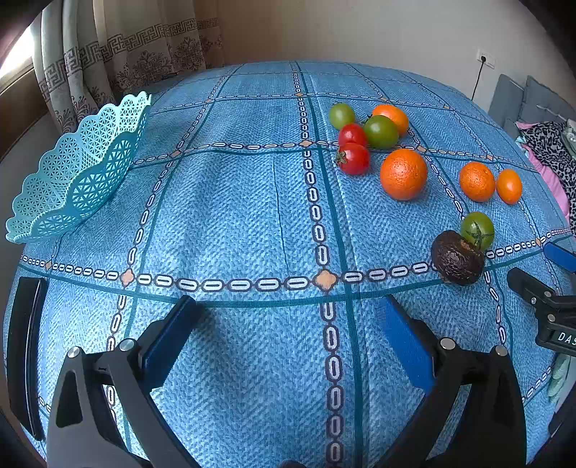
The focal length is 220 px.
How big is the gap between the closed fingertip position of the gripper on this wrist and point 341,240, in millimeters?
47

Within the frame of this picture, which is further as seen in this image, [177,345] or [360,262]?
[360,262]

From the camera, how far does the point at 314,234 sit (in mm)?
136

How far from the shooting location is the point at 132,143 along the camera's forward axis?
13.3 cm

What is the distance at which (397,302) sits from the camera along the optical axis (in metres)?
0.098

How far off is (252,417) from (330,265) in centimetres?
9.2

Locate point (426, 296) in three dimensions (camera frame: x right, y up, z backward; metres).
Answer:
(0.083, -0.036, -0.110)

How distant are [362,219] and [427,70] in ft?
4.318

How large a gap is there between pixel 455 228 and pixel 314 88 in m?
0.265

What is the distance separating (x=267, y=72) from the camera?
0.327 m

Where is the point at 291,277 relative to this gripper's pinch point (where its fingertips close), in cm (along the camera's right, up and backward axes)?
(0.3, 1.2, 1.0)

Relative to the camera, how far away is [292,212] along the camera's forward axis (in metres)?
0.147

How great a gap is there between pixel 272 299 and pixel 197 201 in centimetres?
8.9

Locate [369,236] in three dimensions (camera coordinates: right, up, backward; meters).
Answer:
(0.053, 0.000, -0.134)

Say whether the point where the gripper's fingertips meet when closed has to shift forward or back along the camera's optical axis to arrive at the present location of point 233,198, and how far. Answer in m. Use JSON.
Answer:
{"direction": "forward", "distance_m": 0.023}

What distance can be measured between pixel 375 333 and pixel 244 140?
18.8 centimetres

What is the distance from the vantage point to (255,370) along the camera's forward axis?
93 mm

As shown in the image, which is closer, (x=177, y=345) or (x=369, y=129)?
(x=177, y=345)

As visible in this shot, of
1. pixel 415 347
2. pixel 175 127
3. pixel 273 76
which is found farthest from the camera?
pixel 273 76

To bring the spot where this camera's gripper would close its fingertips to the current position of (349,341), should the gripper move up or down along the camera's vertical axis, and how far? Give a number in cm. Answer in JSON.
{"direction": "down", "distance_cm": 1.8}

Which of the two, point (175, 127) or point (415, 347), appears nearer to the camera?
point (415, 347)

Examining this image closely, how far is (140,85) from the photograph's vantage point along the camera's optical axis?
376 mm

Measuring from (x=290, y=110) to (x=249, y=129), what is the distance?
0.063 metres

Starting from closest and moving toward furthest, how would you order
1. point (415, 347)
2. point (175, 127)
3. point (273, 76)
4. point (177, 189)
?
point (415, 347) → point (177, 189) → point (175, 127) → point (273, 76)

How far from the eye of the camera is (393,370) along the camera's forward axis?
3.50 inches

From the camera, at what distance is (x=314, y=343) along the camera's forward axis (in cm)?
10.0

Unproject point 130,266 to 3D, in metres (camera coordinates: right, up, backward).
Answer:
(-0.105, -0.020, -0.121)
